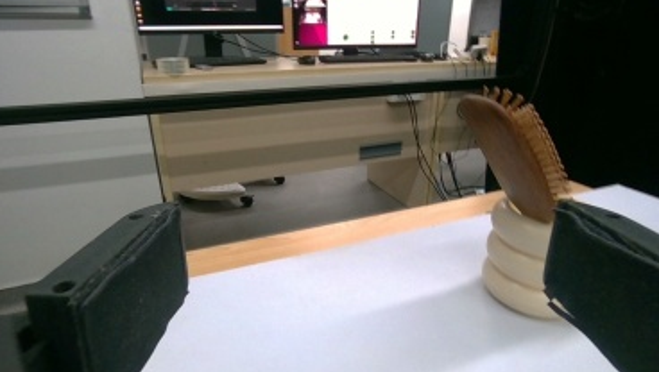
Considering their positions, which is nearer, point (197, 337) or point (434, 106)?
point (197, 337)

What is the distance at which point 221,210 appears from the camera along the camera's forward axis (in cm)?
200.5

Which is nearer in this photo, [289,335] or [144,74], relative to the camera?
[289,335]

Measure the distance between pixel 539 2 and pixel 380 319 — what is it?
1.445 meters

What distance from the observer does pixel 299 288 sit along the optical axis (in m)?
0.418

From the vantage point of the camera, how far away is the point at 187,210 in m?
2.006

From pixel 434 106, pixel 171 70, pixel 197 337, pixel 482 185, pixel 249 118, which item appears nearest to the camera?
pixel 197 337

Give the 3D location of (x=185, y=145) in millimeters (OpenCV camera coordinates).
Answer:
(-522, -145, 1398)

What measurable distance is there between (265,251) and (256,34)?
1.574 m

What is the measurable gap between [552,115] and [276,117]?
1057mm

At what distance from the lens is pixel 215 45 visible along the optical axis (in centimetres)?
175.5

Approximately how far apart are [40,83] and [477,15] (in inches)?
190.36

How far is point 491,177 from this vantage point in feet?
5.384

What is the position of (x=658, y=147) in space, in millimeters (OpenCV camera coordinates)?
(1095, -128, 1307)

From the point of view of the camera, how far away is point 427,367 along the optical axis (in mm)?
321

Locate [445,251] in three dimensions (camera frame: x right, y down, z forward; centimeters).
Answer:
(14.6, 8.3, 49.4)

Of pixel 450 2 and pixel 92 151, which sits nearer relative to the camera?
pixel 92 151

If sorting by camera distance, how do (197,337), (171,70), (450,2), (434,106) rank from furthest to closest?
(450,2) → (434,106) → (171,70) → (197,337)

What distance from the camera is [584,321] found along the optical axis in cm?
8.1

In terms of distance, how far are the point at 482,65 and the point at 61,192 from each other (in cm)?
170.1

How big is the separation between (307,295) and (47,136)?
1.198 m

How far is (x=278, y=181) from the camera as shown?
2350mm

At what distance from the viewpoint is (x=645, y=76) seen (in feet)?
4.286
